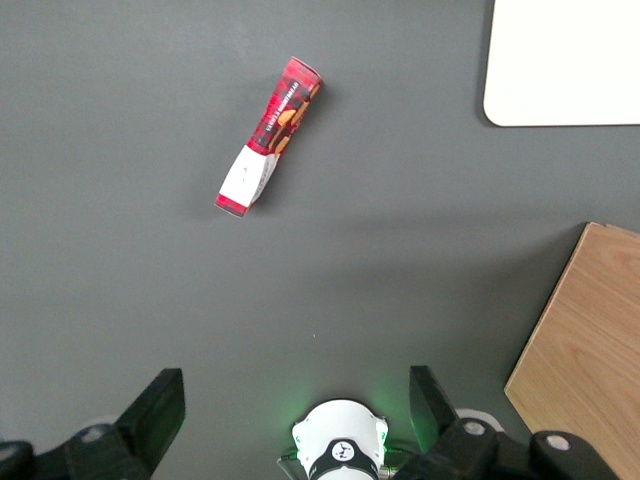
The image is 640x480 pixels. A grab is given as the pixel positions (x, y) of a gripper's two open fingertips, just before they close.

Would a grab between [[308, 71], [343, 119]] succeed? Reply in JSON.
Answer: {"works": false, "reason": "finger_hits_object"}

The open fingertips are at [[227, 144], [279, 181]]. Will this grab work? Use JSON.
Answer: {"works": true}

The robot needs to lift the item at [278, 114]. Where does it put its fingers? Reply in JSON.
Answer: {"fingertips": [[249, 115], [283, 163]]}

